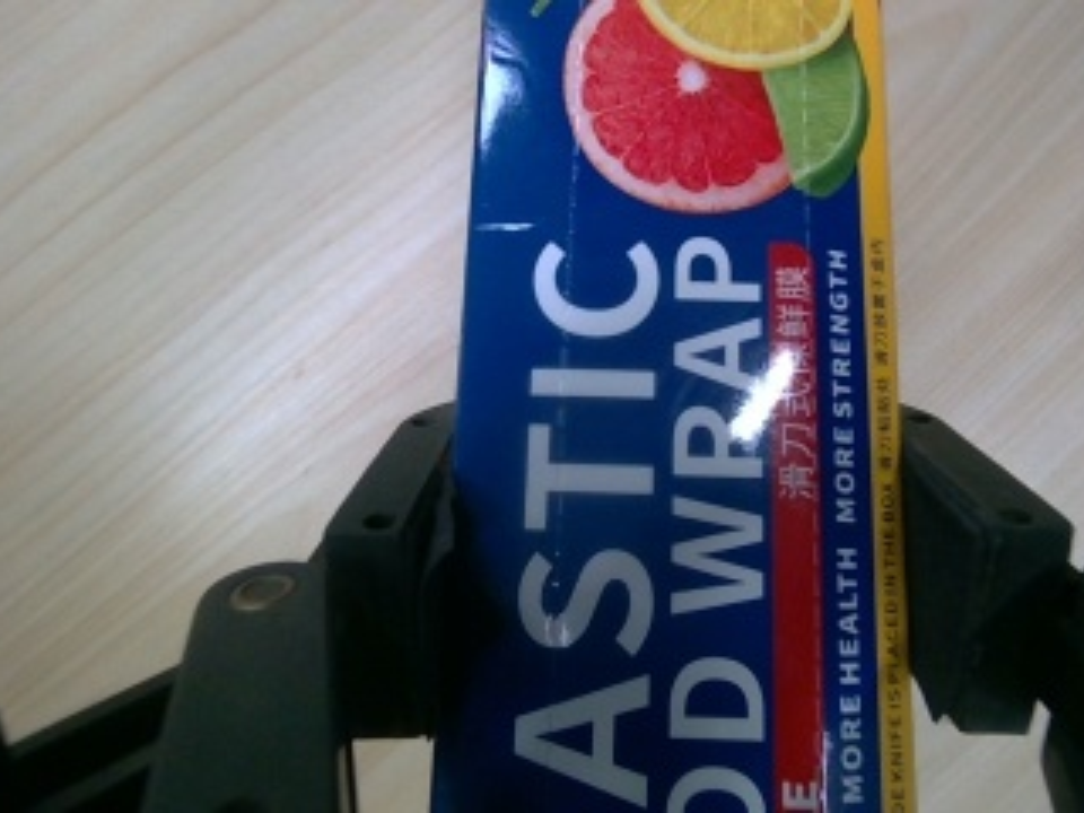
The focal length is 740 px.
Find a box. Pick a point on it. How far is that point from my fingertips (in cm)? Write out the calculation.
Where the fingertips would meet: pixel (655, 455), depth ≈ 11.4 cm
Box: pixel (675, 442), depth ≈ 8.6 cm
Ahead = object depth - fingertip depth = 8.6 - 11.4 = -2.8 cm
Right of the fingertips ≈ 0.0 cm
Down from the fingertips ≈ -0.3 cm
Distance = sqrt(ahead^2 + right^2 + down^2) = sqrt((-2.8)^2 + 0.0^2 + (-0.3)^2) = 2.8 cm
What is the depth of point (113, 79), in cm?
19.5
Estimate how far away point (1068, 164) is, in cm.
23.3
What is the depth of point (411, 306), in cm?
20.9
